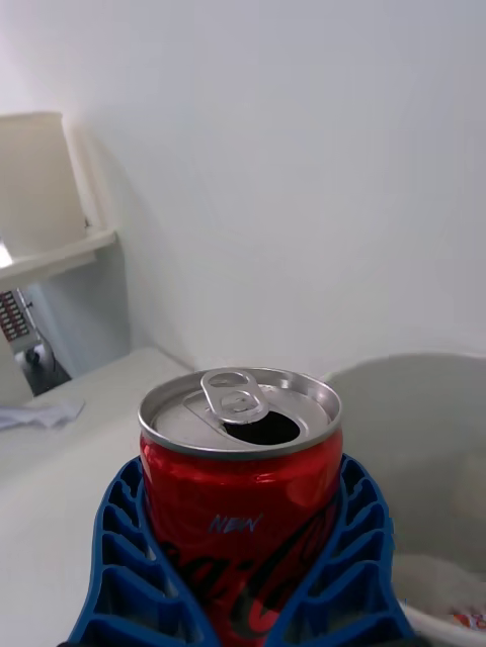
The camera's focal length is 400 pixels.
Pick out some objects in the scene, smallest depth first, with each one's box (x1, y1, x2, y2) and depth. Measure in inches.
- white bucket: [323, 354, 486, 647]; 13.5 in
- white paper: [0, 399, 85, 430]; 28.4 in
- white plastic bin: [0, 112, 85, 259]; 31.7 in

